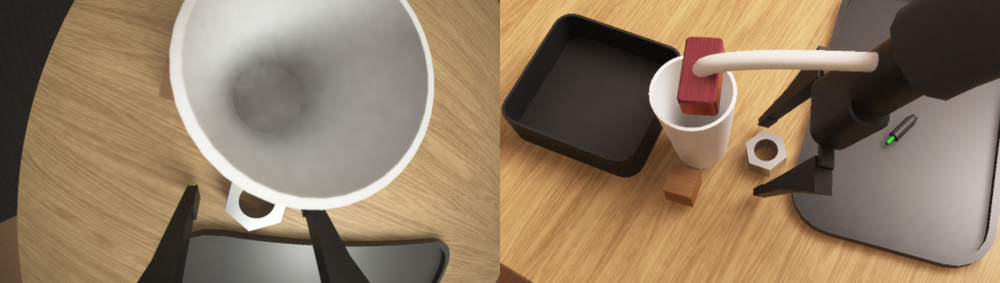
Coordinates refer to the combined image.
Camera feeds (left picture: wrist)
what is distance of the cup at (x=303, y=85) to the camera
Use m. 0.155 meters.
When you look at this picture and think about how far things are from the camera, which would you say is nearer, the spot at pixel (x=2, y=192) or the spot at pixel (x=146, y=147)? The spot at pixel (x=146, y=147).
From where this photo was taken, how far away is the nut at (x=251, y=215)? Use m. 0.157 meters.
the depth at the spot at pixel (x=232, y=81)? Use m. 0.139 meters.
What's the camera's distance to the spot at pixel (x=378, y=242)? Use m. 0.178 meters.
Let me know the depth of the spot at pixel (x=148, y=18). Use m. 0.155 meters.
